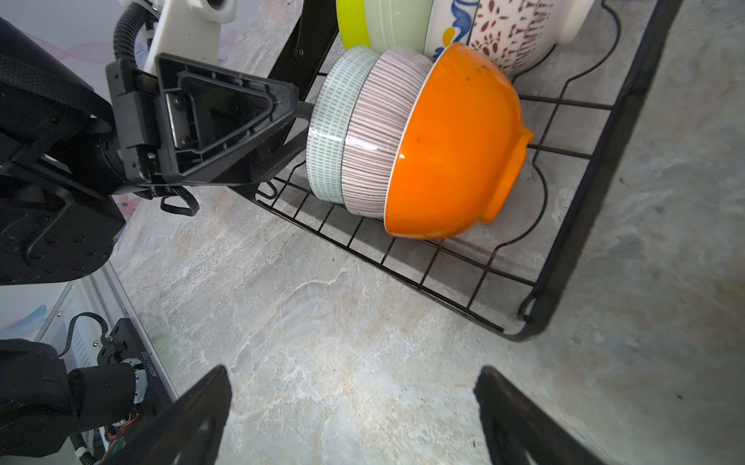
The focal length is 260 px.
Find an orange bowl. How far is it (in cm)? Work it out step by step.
Position in the image: (461, 154)
Edges: (405, 129), (515, 179)
Apparent size = √((515 - 405)² + (179 - 129)²) = 121 px
Actual size ≈ 6.7 cm
Distance = focal length × actual size / apparent size = 260 × 6.7 / 121 = 14.4 cm
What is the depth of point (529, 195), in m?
0.208
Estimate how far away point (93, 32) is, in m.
0.398
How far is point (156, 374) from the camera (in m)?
0.334
